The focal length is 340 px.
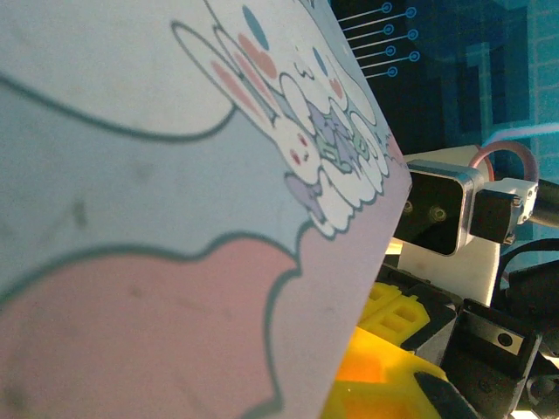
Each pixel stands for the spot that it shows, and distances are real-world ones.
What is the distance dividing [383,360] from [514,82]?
0.649m

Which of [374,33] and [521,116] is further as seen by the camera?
[374,33]

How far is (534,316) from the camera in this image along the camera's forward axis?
202mm

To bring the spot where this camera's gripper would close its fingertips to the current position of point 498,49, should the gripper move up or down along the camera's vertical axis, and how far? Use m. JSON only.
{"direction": "up", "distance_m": 0.295}

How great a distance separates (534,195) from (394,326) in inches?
4.16

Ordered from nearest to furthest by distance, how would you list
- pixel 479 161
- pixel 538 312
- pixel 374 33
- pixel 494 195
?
pixel 494 195, pixel 538 312, pixel 479 161, pixel 374 33

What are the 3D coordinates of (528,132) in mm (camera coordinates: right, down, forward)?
(411, -127, 553)

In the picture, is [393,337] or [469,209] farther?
[469,209]

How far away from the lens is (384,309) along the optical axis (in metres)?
0.157

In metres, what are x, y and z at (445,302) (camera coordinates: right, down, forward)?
(0.079, 0.045, 0.161)

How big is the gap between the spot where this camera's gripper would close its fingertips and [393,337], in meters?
0.067

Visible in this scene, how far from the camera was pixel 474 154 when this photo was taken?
43.8cm

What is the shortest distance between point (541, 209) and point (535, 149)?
0.140m

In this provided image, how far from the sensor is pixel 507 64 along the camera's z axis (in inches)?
21.58

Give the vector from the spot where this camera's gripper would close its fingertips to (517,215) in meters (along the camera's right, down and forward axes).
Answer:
(0.115, -0.031, 0.071)

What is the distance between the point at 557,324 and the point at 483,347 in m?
0.067

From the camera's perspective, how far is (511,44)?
54.2cm

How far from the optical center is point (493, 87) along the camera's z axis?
0.561m

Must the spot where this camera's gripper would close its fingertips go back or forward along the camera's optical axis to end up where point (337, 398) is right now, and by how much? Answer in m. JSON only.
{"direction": "back", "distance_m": 0.036}

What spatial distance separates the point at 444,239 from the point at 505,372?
0.067m

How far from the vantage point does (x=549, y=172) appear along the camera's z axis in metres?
0.553

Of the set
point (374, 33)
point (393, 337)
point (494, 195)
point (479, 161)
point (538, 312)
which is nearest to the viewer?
point (393, 337)

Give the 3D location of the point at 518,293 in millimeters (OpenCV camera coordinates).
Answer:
(150, 53, 211)

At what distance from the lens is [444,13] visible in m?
0.569

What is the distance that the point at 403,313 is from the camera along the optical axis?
0.504 ft

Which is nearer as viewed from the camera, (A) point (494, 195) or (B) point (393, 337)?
(B) point (393, 337)

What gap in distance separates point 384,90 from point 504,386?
22.34 inches
